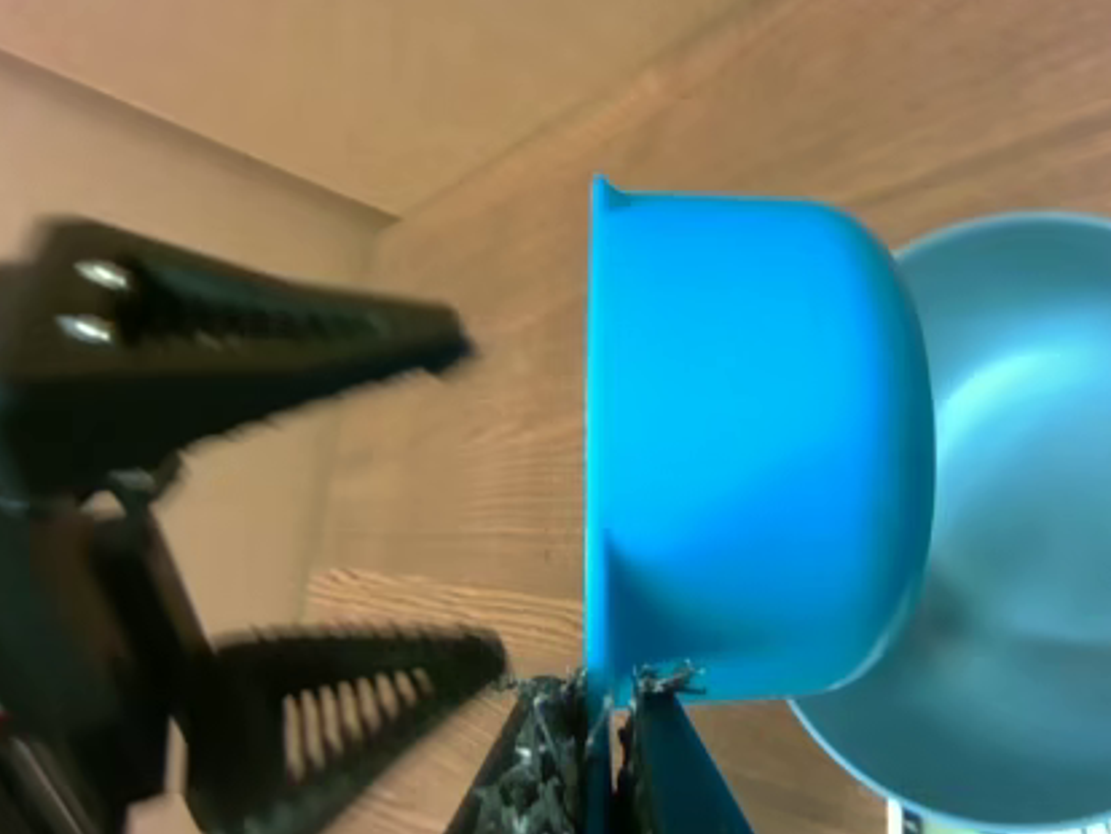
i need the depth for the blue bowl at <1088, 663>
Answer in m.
0.262 metres.
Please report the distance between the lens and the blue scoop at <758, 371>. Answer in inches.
3.9 inches.
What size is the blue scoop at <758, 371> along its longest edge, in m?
0.063 metres.
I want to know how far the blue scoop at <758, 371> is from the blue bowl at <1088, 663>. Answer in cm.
22.1 centimetres.
